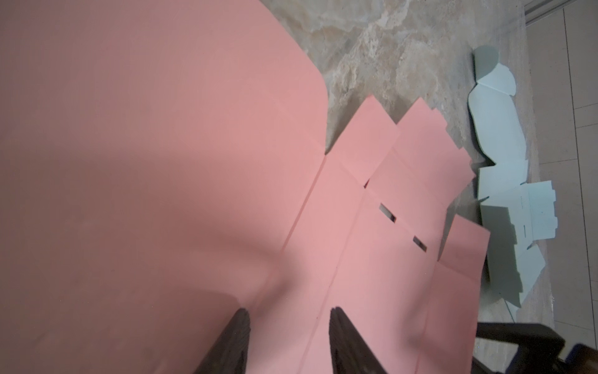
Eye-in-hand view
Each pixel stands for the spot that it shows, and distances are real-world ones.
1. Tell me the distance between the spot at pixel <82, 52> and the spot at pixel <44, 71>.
1.3 cm
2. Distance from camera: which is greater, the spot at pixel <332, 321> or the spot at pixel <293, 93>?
the spot at pixel <293, 93>
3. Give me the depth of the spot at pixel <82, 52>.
7.5 cm
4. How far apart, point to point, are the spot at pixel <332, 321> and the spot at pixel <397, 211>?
10.8 cm
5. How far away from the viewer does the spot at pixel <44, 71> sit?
6.9 cm
